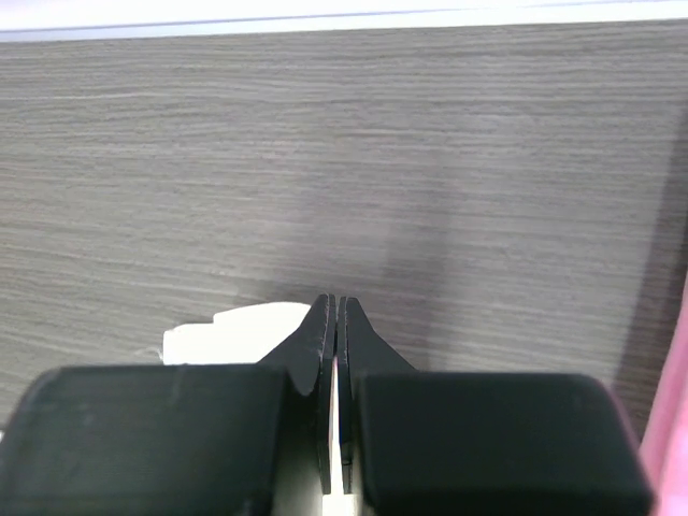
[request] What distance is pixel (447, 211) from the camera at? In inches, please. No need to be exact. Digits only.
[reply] 8
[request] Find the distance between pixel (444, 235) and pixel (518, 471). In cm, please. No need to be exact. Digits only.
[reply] 18
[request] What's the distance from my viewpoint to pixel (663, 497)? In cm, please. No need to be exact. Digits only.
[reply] 14
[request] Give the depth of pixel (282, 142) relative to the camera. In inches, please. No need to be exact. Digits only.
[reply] 9
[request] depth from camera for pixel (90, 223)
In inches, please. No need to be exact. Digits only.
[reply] 11
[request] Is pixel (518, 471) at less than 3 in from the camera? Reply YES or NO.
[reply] YES
